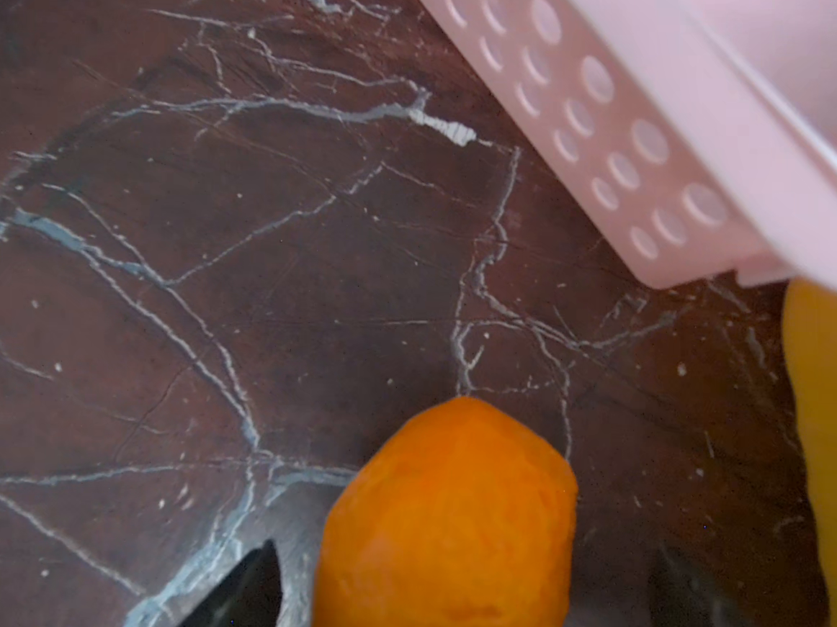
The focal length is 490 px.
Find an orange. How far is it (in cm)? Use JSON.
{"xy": [441, 574], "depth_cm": 7.5}
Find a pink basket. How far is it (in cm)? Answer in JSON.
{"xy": [811, 73], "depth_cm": 15.2}
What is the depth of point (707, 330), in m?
0.14
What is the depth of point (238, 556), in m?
0.13
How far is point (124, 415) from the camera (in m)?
0.13
